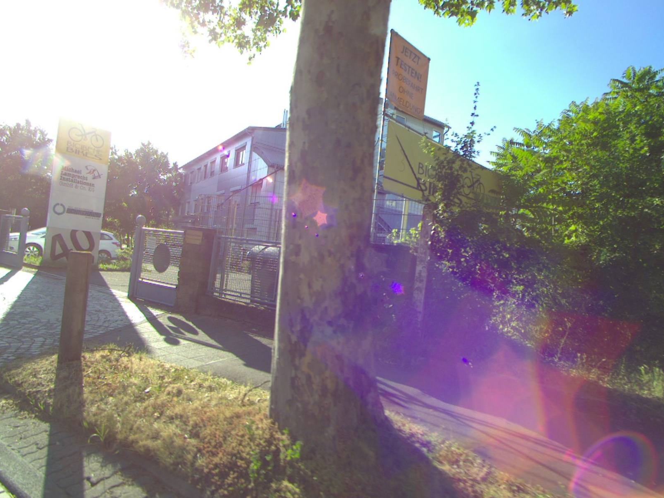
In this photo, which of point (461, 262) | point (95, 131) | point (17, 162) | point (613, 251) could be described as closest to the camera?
point (461, 262)

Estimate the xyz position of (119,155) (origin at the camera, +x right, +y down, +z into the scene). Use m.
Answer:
(-25.25, -10.71, 49.43)

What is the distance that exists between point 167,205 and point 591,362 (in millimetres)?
49557

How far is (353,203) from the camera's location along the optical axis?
2.41 m

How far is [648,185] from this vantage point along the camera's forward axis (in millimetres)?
8153

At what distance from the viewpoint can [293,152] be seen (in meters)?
2.46

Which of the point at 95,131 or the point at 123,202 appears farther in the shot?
the point at 123,202

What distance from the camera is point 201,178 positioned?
1737 inches

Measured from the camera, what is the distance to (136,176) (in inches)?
1874

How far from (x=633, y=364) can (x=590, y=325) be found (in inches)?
69.2

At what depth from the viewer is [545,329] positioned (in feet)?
26.2

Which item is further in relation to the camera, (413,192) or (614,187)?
(614,187)

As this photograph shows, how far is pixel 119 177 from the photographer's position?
48147 millimetres

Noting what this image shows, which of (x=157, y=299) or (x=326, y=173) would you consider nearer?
(x=326, y=173)

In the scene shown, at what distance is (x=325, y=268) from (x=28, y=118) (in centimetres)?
5371

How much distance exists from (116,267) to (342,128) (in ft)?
51.9

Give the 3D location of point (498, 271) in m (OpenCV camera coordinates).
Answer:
(2.29, 0.30, 5.59)

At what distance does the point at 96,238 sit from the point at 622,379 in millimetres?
16574

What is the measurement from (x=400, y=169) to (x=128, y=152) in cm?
5024

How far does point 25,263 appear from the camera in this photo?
43.6ft

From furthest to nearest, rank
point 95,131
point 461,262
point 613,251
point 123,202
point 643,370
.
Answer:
point 123,202, point 95,131, point 613,251, point 643,370, point 461,262

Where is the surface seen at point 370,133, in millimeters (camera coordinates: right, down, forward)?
(226, -655, 2426)

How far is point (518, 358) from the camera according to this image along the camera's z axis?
261 inches
